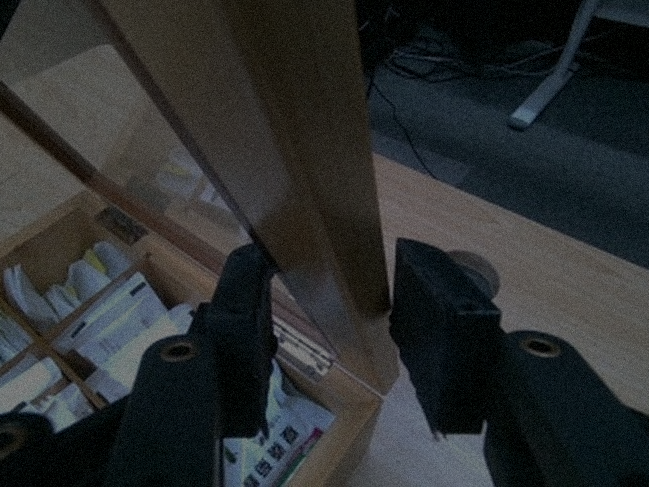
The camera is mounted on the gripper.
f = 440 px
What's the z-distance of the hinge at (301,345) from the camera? ~21.1 cm.
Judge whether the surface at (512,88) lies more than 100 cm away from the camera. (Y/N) Y.
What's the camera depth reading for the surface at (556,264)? ~34.3 cm.
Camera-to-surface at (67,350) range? ~21.8 cm.
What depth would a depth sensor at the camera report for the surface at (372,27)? ~167.3 cm.
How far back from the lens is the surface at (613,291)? ~32.7 cm.
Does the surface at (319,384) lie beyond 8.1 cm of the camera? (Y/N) Y.
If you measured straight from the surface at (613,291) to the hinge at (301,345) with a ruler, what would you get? ~24.7 cm.
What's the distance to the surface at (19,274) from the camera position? ~24.4 cm.
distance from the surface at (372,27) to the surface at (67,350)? ~172.3 cm.
